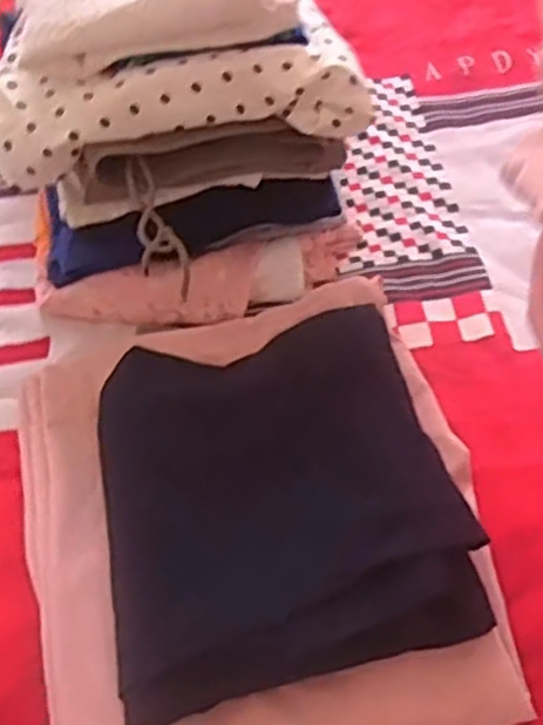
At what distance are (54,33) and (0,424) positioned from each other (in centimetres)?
30.1

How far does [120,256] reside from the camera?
0.713m

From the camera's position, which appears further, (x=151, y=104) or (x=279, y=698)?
(x=151, y=104)

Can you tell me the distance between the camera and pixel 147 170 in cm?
63.5

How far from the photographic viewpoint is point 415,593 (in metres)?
0.491

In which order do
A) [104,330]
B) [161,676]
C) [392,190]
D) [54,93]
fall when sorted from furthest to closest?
[392,190]
[104,330]
[54,93]
[161,676]

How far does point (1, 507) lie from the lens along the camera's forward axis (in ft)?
1.990

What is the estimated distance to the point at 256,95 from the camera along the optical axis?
0.622 m

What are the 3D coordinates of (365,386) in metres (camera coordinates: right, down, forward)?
(0.069, 0.017, 0.594)

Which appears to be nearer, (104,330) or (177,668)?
(177,668)

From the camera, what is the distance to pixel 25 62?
0.624m

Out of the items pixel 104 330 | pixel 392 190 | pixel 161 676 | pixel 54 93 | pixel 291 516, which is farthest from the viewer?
pixel 392 190

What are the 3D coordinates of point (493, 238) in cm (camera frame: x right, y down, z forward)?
(20.3, -11.4, 73.3)

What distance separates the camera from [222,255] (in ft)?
2.366

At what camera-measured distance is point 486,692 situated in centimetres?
50.1

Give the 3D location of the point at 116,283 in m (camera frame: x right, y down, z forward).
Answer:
(-0.133, -0.069, 0.713)

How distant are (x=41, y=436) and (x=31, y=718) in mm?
184

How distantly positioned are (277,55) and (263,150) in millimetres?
74

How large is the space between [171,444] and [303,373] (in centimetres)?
11.0

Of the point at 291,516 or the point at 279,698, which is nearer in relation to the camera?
the point at 279,698

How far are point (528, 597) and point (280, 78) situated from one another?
41.6cm

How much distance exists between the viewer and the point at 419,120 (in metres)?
0.852

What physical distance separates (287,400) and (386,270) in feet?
0.622
